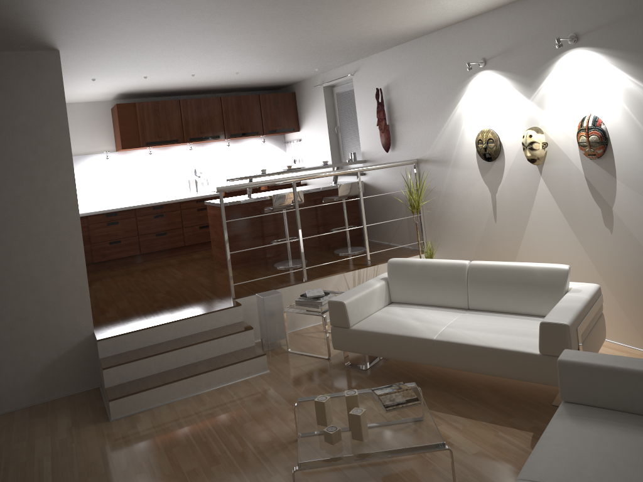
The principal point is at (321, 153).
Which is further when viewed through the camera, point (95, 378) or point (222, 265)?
point (222, 265)

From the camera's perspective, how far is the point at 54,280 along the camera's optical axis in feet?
14.6

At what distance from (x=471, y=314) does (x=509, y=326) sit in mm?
367

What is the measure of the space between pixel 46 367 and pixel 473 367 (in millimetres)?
3305

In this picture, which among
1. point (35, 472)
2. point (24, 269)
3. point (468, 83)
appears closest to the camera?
point (35, 472)

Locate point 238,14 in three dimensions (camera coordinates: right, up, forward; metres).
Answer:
(-0.61, 1.02, 4.05)

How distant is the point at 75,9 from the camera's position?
11.4 feet

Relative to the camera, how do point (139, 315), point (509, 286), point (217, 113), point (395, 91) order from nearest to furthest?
point (509, 286) → point (139, 315) → point (395, 91) → point (217, 113)

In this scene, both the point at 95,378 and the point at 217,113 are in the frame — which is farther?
the point at 217,113

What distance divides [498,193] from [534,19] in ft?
5.23

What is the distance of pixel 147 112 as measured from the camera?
7.72 metres

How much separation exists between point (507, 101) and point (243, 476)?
3.59 m

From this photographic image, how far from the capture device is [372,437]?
111 inches

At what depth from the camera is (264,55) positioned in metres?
5.88

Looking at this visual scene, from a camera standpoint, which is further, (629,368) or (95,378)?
(95,378)

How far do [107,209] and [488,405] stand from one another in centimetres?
560

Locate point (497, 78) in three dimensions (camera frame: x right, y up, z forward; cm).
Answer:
(159, 67, 499)

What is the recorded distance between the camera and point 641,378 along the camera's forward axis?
2.50 meters

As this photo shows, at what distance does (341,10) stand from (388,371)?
280cm

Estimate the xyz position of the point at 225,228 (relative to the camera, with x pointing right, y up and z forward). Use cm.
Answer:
(-89, -71, 513)

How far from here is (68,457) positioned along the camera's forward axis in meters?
3.47

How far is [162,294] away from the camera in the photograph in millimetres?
5629

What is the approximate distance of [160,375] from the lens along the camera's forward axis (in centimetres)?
425
